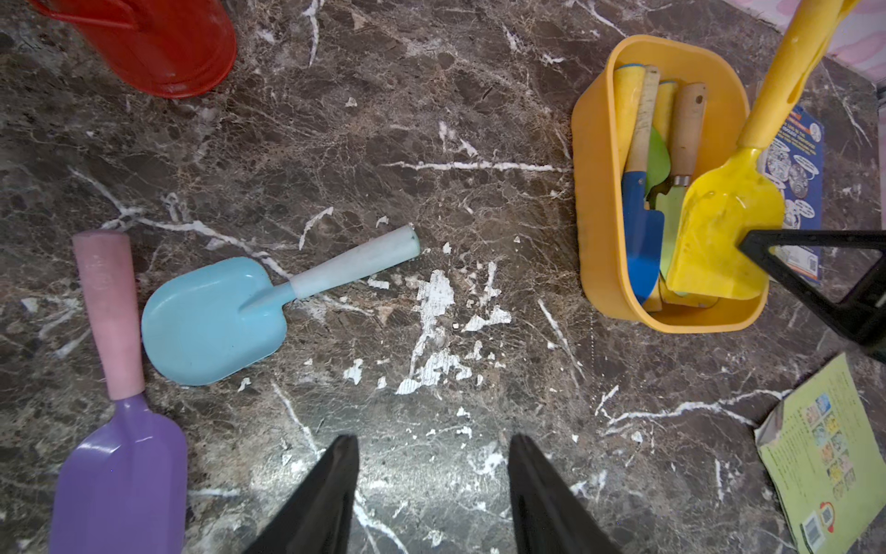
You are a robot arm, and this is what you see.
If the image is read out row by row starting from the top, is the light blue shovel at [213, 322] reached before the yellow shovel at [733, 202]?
No.
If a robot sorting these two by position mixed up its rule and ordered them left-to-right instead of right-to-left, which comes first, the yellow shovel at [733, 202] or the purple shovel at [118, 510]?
The purple shovel.
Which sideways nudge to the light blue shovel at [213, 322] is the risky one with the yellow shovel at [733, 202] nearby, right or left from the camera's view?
Right.
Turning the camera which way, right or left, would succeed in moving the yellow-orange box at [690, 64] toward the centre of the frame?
Right.
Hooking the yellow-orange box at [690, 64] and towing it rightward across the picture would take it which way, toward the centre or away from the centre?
Away from the centre.
